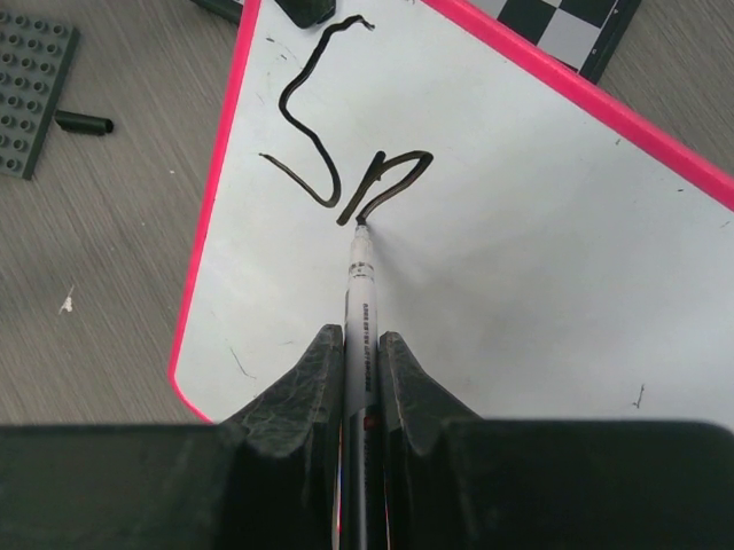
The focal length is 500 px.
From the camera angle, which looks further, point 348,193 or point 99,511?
point 348,193

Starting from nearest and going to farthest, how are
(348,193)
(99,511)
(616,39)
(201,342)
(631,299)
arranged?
(99,511) → (631,299) → (348,193) → (201,342) → (616,39)

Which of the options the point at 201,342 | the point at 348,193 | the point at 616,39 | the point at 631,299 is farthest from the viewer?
the point at 616,39

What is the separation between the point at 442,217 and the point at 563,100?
5.1cm

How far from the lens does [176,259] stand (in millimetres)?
376

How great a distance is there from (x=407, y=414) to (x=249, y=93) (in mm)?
138

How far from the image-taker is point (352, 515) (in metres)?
0.095

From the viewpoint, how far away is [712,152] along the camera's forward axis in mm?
367

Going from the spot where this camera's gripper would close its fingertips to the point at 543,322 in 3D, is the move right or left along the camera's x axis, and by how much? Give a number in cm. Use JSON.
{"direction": "right", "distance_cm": 6.0}

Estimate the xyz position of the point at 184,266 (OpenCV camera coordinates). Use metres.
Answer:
(-0.138, -0.006, 0.376)

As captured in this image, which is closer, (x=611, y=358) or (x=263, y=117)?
(x=611, y=358)

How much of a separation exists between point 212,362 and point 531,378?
7.39 inches

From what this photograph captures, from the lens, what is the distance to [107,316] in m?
0.373

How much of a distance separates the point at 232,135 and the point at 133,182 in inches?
9.16

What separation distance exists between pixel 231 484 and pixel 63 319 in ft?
1.314

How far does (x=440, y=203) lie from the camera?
0.530 ft

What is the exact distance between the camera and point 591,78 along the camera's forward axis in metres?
0.360

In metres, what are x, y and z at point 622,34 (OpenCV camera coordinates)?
(0.188, -0.177, 0.363)

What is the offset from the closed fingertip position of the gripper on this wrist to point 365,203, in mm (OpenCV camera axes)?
(1, -45, 28)

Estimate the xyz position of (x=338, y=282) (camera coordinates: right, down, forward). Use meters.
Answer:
(-0.011, 0.003, 0.204)

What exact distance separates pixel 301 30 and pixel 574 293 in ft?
0.390

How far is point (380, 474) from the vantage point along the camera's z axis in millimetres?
100

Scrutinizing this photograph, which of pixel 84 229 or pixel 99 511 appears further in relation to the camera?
pixel 84 229

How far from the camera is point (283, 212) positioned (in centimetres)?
19.9

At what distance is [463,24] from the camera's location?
0.431ft

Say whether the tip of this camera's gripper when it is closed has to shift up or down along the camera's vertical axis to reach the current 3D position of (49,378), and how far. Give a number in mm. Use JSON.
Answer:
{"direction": "down", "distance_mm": 58}

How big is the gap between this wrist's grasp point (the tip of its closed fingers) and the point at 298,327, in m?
0.090
